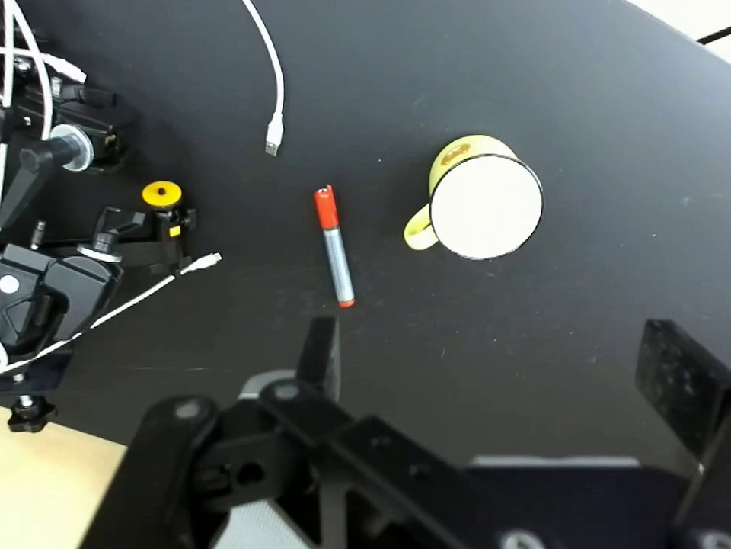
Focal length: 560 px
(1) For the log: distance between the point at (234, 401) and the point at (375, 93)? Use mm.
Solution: 404 mm
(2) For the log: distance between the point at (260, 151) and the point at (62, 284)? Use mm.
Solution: 208 mm
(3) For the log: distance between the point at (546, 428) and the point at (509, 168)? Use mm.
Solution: 391 mm
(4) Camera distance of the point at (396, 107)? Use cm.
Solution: 51.7 cm
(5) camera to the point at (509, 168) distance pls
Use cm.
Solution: 45.0 cm
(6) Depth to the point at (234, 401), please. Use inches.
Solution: 27.1 in
